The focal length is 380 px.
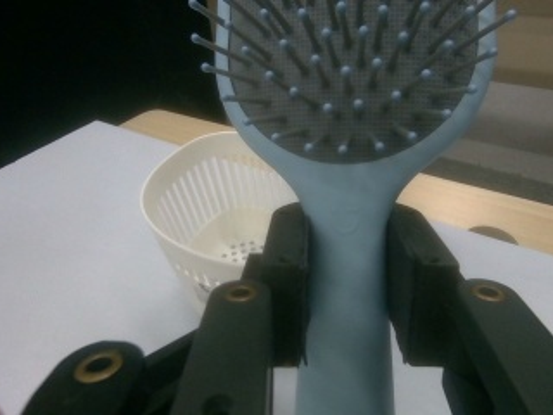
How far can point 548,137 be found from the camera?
5.387ft

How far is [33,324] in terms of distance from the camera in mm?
309

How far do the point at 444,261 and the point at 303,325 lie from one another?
0.104ft

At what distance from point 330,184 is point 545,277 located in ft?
0.93

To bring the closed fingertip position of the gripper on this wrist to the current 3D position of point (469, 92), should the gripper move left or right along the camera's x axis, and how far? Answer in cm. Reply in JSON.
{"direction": "right", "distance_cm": 2.4}

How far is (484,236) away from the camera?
350 millimetres

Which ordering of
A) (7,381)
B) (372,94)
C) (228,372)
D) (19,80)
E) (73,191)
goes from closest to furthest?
1. (228,372)
2. (372,94)
3. (7,381)
4. (73,191)
5. (19,80)

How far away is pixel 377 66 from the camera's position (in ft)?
0.27

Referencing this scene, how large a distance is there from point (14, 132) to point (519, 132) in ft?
6.36

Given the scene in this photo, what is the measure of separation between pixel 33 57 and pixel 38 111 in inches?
3.86

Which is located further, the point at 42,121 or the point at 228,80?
the point at 42,121

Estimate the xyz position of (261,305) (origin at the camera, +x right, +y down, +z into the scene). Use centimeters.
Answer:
(-0.2, 1.7, 6.8)

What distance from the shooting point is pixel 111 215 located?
1.330ft

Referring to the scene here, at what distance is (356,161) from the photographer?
87 mm

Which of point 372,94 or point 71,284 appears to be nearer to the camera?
point 372,94

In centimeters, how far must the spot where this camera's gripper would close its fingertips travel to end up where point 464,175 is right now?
161.1

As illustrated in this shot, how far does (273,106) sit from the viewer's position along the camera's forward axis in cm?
8.9

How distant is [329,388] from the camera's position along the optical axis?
0.09 m

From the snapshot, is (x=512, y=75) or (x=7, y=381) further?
(x=512, y=75)

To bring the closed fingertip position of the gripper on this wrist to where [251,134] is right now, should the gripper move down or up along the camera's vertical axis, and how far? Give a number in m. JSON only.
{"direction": "up", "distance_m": 0.024}

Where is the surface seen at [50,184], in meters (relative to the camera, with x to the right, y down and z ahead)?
(-0.263, -0.027, 0.465)

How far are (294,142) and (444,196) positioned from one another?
1.185 ft

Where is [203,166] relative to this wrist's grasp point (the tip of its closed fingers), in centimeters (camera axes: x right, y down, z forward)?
(-7.6, -3.8, 19.0)

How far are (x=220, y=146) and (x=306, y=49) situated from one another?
0.720ft

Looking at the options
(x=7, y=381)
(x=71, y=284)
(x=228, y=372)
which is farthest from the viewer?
(x=71, y=284)

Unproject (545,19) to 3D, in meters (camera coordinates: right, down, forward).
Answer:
(0.940, -0.658, 1.223)

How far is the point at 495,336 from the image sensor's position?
5.5cm
